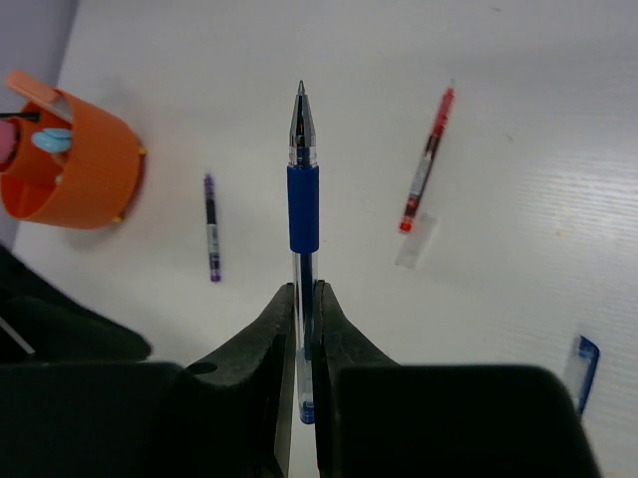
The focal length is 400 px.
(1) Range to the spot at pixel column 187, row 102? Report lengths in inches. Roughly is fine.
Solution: roughly 18 in
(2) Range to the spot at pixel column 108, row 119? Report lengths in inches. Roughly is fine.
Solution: roughly 17 in
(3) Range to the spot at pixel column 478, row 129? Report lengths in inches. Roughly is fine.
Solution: roughly 12 in
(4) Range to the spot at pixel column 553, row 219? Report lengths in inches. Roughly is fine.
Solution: roughly 10 in
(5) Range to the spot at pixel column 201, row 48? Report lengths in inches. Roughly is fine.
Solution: roughly 18 in
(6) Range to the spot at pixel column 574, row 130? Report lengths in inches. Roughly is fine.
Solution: roughly 10 in
